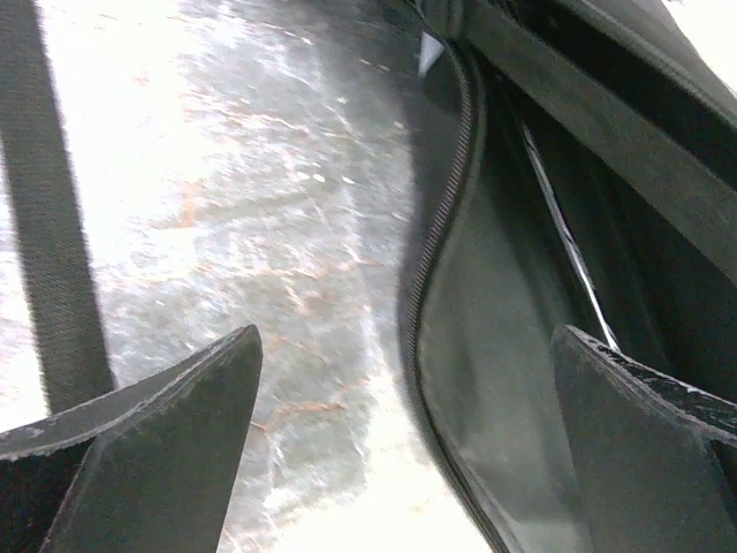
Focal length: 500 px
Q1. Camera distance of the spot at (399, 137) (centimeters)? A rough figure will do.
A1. I'd say 25 cm.

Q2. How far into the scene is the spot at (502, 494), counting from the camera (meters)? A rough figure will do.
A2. Its depth is about 0.21 m.

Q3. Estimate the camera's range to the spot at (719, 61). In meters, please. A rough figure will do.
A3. 0.41 m from the camera.

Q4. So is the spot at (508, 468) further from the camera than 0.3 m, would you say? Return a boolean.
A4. false

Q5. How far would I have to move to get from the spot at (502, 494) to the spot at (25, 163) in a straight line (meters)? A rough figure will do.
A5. Around 0.22 m.

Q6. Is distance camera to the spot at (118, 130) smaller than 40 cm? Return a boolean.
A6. true

